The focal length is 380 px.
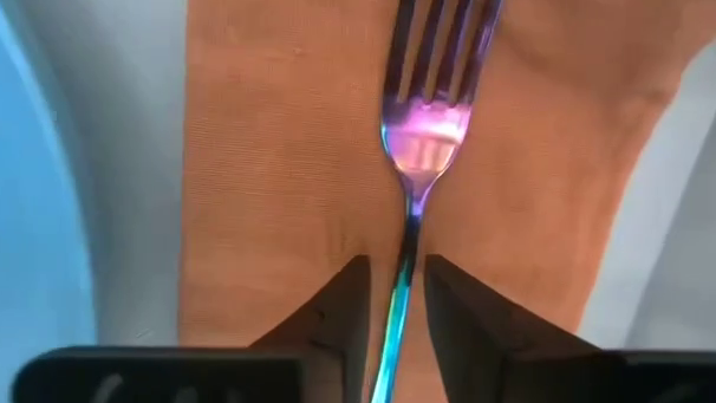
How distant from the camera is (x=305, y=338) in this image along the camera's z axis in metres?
0.061

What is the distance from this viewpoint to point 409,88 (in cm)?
9.9

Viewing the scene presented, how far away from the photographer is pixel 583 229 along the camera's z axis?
114 mm

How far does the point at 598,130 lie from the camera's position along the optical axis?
0.103 m

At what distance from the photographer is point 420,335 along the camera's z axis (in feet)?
0.378

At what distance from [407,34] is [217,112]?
2.03 inches

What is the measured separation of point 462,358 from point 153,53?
0.102 m

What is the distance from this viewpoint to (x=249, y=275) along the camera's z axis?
108 millimetres

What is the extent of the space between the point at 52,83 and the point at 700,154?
184 millimetres

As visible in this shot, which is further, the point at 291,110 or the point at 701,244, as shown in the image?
the point at 701,244

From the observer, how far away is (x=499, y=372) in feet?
0.200

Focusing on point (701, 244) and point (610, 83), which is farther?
point (701, 244)

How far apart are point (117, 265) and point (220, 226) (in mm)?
34

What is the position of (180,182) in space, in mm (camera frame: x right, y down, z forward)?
(-48, -5, 103)

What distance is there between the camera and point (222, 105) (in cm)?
9.8

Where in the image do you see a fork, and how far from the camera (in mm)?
(421, 142), 101 mm

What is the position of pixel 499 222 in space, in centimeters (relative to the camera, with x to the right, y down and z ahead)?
(4.1, 0.6, 11.2)
